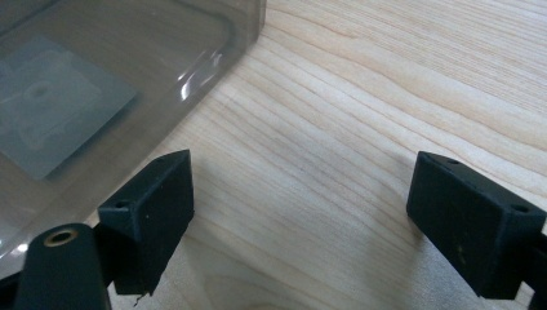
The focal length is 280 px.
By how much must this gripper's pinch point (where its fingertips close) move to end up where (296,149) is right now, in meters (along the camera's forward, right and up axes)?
(0.001, 0.000, 0.009)

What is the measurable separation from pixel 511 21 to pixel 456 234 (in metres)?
0.14

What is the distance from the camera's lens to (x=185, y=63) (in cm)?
13.6

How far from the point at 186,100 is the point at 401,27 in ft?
0.39

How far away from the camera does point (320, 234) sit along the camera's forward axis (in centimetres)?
9.8

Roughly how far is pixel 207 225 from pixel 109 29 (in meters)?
0.12

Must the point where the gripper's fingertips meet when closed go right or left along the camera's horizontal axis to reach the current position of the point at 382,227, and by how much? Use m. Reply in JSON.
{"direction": "right", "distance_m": 0.030}

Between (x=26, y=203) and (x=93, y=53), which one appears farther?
(x=93, y=53)

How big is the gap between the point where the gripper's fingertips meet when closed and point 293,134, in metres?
0.01

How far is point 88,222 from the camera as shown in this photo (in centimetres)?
9.9

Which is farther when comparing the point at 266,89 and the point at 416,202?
the point at 266,89

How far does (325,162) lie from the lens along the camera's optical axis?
11.1 centimetres

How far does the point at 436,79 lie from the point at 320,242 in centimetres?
9.5

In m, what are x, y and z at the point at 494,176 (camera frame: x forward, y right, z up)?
(0.107, 0.086, -0.008)

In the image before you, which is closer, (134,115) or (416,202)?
(416,202)

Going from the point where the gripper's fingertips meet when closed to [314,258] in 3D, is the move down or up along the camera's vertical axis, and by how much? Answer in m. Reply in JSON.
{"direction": "down", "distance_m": 0.028}

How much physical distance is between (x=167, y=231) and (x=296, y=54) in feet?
0.34

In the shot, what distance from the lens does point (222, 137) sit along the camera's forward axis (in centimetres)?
11.6

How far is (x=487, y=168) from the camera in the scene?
4.29 inches

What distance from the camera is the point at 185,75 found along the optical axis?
132 millimetres

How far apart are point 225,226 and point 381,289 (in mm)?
55

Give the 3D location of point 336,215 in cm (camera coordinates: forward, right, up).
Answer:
(10.1, 2.3, -2.2)

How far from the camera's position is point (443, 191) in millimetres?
76

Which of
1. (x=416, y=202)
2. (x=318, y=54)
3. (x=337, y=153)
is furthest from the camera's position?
(x=318, y=54)

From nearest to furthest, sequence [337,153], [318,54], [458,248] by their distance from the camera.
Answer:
[458,248]
[337,153]
[318,54]

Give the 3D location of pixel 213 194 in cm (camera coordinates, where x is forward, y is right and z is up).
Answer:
(10.5, -2.2, -1.5)

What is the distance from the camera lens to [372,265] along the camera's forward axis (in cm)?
9.3
